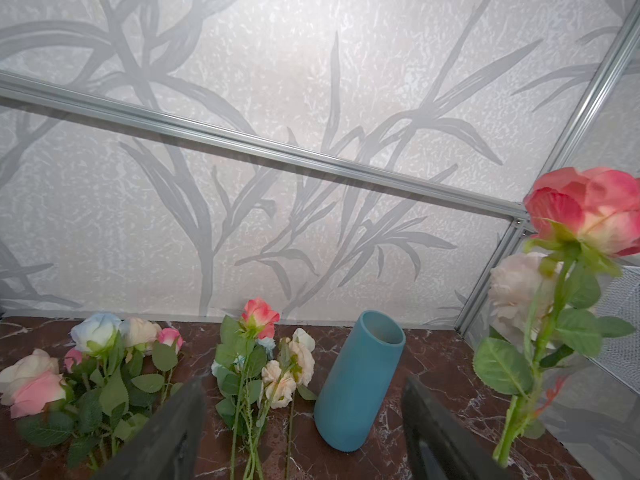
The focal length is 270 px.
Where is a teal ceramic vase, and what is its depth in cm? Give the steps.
Pixel: (360, 381)
Opposite edges: (330, 445), (387, 315)
Size in the image = sqrt((387 - 330)**2 + (445 - 315)**2) = 142 px
Real size ~ 22.3 cm
Distance from the camera = focal length * real size / size in the image = 270 * 22.3 / 142 = 42.4 cm
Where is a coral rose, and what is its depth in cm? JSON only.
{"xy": [592, 207], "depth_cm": 19.4}
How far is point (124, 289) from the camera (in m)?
0.58
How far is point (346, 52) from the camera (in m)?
0.50
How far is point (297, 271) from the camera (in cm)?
67.6
